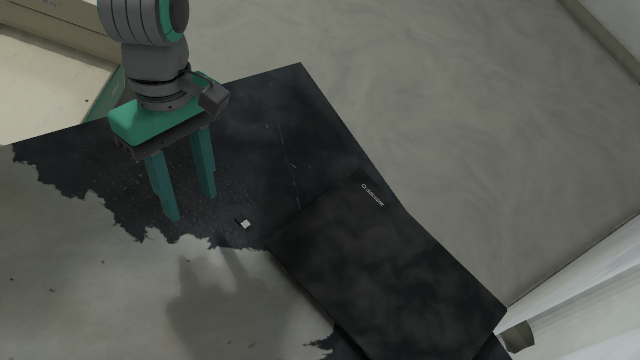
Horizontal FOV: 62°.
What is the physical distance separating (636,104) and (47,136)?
2583mm

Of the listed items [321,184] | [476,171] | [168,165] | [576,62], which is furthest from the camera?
[576,62]

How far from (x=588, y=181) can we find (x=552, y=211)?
0.899 ft

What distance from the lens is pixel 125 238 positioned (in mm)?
742

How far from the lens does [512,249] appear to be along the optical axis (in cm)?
186.1

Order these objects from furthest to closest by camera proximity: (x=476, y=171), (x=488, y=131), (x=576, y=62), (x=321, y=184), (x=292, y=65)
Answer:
(x=576, y=62) > (x=488, y=131) > (x=476, y=171) > (x=292, y=65) > (x=321, y=184)

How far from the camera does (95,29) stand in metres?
1.439

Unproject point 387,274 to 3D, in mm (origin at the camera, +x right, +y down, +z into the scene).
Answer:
(102, 143, 803)

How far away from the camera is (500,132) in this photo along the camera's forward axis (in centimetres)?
215.4

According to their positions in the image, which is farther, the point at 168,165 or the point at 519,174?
the point at 519,174

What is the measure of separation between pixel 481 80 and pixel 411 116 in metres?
0.449

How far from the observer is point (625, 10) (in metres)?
2.544

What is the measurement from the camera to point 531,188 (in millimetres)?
2039

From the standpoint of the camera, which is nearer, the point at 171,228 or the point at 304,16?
the point at 171,228

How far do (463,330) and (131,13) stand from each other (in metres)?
0.618

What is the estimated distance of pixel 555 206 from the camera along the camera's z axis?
2.025m

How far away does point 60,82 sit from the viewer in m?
1.452

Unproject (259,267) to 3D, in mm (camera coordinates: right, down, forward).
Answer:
(-88, 128, 774)

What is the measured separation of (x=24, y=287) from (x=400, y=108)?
161.1cm

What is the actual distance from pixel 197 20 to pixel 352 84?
0.639m

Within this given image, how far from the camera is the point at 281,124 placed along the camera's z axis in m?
0.921

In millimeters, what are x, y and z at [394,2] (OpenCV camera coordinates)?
(338, -805, 2407)

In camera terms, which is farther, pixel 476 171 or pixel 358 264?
pixel 476 171
